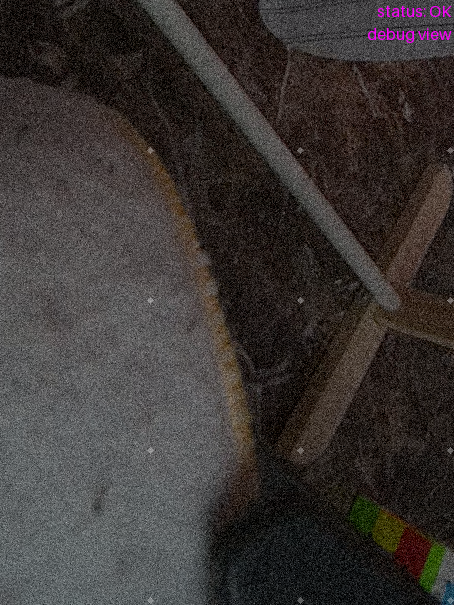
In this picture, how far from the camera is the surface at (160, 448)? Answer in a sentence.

From the viewpoint of this photo, the surface at (160, 448) is 7.1 centimetres away.

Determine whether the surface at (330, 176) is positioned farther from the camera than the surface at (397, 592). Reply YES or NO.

YES

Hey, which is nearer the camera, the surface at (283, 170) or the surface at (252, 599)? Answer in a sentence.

For the surface at (283, 170) versus the surface at (252, 599), closer to the camera is the surface at (252, 599).

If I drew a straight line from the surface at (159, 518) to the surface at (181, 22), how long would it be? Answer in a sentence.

Going straight from the surface at (159, 518) to the surface at (181, 22) covers 20.9 centimetres.

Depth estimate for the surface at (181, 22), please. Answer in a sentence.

The camera sees the surface at (181, 22) at a depth of 22.3 centimetres.

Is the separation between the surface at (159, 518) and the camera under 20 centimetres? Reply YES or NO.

YES

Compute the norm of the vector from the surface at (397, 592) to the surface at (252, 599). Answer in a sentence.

The straight-line distance between the surface at (397, 592) and the surface at (252, 599) is 2.0 centimetres.

